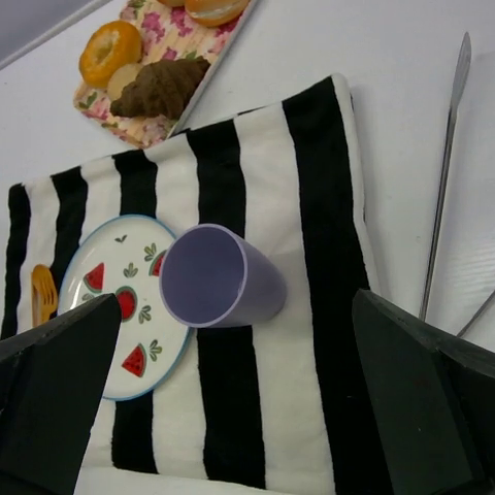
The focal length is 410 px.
**Question:** Suppose a robot must pull the plate at x=118, y=262, not push it, so it lines up with the image centre. Which side of the plate at x=118, y=262 should the gripper hold, left or right?
**Answer:** right

**Question:** If you covered the half of the photo that doesn't show the plate at x=118, y=262, which half would stay visible, right or left?
**Answer:** left

